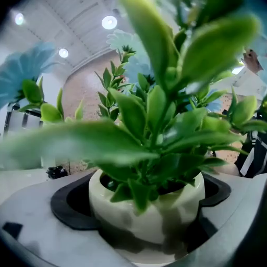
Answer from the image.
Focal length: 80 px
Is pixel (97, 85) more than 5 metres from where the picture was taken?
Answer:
no
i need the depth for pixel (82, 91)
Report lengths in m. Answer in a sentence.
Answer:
Pixel (82, 91) sits about 2.61 metres away.
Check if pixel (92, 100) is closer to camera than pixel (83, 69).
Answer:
yes
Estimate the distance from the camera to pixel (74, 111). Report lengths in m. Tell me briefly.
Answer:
2.56 metres, roughly.
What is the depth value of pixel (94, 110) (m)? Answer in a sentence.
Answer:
It's roughly 2.17 metres from the lens.
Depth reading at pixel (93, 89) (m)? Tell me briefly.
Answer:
2.39 metres or so.
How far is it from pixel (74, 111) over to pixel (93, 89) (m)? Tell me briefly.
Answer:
About 1.04 metres, straight-line.
